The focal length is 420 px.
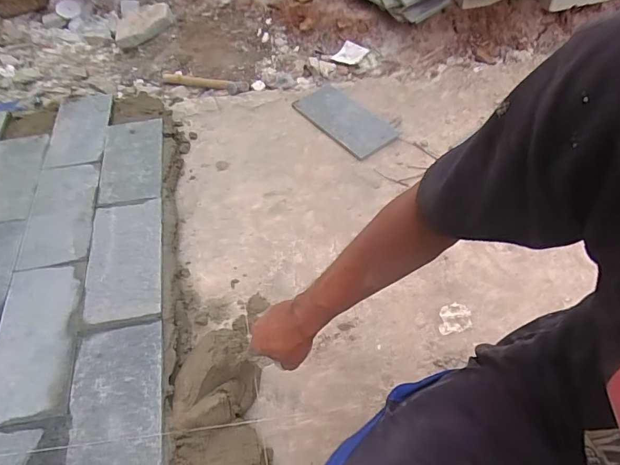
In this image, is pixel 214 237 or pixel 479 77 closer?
pixel 214 237

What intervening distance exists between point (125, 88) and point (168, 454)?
4.032 feet

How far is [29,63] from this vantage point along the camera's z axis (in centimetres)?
151.6

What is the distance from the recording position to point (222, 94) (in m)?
1.294

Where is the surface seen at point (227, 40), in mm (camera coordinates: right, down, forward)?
(-313, -730, 1541)

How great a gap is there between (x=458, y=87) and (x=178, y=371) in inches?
44.33

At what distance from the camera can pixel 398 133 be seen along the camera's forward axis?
1176mm

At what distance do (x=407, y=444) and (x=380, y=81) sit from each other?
111.2 cm

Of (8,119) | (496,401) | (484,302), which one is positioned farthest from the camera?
(8,119)

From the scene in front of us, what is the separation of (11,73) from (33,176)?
0.773m

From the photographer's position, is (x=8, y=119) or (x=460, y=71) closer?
(x=8, y=119)

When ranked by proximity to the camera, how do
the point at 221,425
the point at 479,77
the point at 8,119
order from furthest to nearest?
1. the point at 479,77
2. the point at 8,119
3. the point at 221,425

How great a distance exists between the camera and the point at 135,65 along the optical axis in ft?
4.900

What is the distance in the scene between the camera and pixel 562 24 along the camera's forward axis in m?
1.412

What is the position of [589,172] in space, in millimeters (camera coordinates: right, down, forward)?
(147, -32, 232)

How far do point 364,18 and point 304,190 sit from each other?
799 mm

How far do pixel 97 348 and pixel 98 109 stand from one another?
2.366ft

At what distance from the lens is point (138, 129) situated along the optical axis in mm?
1094

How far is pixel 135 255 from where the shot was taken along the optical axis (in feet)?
2.772

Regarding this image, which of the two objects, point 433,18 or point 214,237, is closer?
point 214,237

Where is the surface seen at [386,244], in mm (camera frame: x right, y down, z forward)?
(85, 13, 484)

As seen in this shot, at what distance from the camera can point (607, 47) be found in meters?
0.216

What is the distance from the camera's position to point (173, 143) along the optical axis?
3.620 feet
